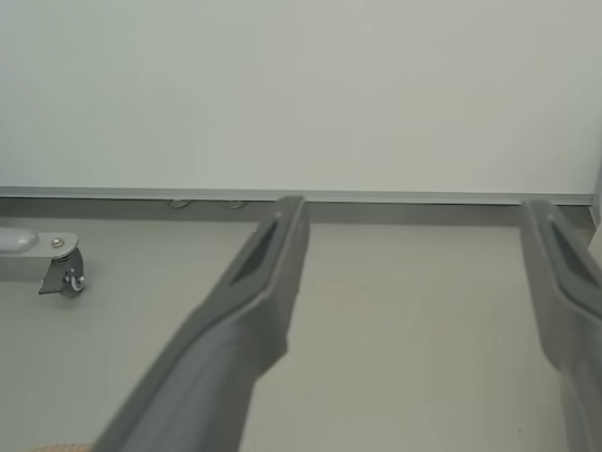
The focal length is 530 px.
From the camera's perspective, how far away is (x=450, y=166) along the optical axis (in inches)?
26.85

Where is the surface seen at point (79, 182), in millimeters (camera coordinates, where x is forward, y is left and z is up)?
(842, 320, 66)

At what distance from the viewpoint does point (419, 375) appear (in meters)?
0.60

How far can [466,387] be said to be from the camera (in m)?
0.58

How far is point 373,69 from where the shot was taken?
618mm

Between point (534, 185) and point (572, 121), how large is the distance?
108 mm

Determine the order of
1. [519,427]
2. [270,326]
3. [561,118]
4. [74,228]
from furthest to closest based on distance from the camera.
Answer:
[74,228] > [561,118] > [519,427] > [270,326]

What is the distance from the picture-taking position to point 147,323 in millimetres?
732

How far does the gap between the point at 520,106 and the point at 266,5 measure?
323 millimetres

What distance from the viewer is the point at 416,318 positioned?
65.9 centimetres

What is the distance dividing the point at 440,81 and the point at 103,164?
19.38 inches

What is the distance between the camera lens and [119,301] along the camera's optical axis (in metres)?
0.77

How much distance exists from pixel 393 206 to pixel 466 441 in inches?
14.72

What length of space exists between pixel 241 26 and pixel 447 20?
23.8 centimetres

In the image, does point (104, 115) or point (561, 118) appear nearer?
point (561, 118)

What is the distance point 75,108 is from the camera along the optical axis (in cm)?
75.1

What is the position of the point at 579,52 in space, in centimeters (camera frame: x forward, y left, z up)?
(54.6, -31.5, 19.5)

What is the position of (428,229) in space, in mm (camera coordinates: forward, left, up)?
(767, -187, -6)

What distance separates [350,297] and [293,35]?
335 mm

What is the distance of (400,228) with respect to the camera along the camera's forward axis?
78.1cm

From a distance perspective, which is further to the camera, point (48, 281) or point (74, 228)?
point (74, 228)

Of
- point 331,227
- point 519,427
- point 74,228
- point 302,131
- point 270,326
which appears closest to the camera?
point 270,326

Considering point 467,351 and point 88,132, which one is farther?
point 88,132
